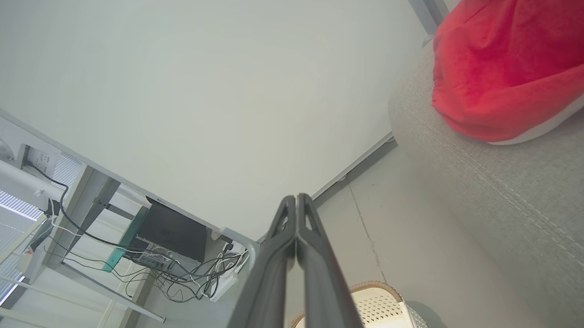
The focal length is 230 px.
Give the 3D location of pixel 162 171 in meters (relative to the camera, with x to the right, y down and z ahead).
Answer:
(-0.440, 0.026, 0.783)

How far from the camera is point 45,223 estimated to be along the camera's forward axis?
0.987 m

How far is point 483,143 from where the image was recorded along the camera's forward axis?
8.67 inches

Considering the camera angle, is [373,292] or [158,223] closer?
[373,292]

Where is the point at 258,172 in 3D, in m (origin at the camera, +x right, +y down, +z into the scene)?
(-0.121, 0.032, 0.815)

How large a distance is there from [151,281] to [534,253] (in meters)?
2.878

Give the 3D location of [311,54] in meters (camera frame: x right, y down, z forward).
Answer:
(0.052, -0.293, 0.637)

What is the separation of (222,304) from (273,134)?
0.876 metres

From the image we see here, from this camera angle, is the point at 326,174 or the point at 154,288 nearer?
the point at 326,174

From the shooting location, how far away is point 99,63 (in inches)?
23.63

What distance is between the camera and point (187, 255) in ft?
4.990

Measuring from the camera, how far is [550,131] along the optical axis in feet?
0.565

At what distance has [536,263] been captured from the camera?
0.167 m

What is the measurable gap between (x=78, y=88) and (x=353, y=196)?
2.935 feet

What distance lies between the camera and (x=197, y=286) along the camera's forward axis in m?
1.378

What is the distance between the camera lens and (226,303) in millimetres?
1034

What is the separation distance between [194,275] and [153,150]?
43.51 inches

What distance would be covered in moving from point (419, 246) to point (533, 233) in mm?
430

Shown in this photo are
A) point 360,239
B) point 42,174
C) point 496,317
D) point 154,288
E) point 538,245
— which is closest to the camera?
point 538,245

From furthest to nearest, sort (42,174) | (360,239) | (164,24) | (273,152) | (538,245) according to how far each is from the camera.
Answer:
(42,174)
(273,152)
(360,239)
(164,24)
(538,245)

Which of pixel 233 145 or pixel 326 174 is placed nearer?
pixel 233 145

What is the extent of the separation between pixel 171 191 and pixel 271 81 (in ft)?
1.737

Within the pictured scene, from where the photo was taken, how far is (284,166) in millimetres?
811
